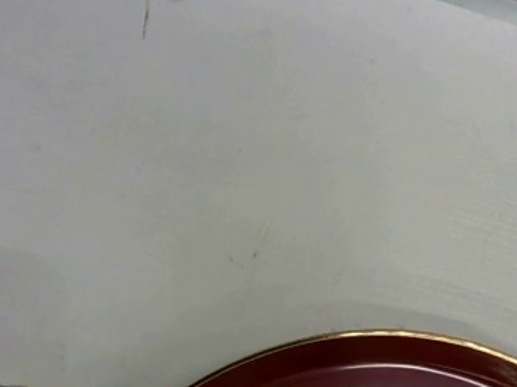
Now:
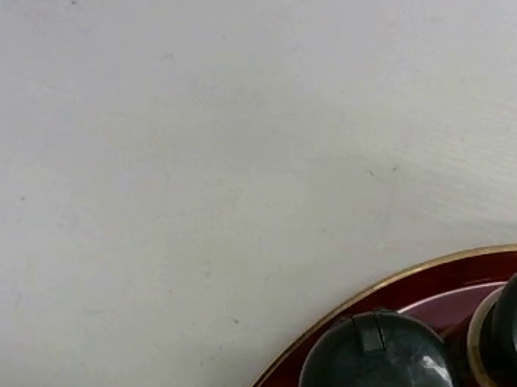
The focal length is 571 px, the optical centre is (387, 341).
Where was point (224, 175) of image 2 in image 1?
[84, 262]
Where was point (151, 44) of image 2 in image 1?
[19, 138]
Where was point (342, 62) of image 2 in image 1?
[206, 156]
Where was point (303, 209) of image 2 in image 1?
[160, 294]
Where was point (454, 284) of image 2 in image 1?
[301, 366]
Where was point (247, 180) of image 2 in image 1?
[107, 266]
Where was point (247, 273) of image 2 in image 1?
[102, 356]
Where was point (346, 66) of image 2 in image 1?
[210, 160]
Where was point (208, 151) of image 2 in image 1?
[69, 238]
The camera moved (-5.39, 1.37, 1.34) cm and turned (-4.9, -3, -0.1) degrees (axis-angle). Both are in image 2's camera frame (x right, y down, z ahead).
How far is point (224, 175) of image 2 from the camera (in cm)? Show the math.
Match in image 1: (84, 262)
Lens distortion: small
With the camera's turn undone = (84, 262) rotated by (4.9, 3, 0.1) degrees = (117, 214)
Disparity in x = 117 - 224 = -107 px
Pixels from centre = 117 - 387 = -270 px
Depth = (focal length * move right - pixels from centre * move ahead) / disparity = (571 * (-5.39) - (-270) * 1.34) / (-107) = (-3077.69 - (-361.8)) / (-107) = -2715.89 / (-107) = 25.4 cm
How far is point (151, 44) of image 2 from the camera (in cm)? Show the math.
Match in image 1: (19, 138)
Lens distortion: too large to triangulate
Depth by eye: about 25.3 cm
